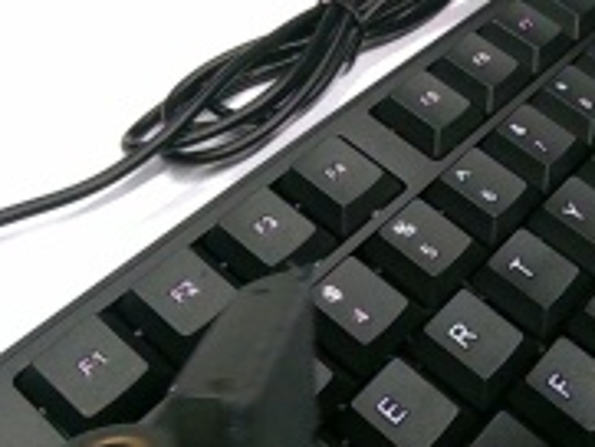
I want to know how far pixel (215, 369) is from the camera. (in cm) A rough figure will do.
7 centimeters
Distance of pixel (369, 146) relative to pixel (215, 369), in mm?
86 millimeters
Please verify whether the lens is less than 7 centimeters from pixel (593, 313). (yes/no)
No
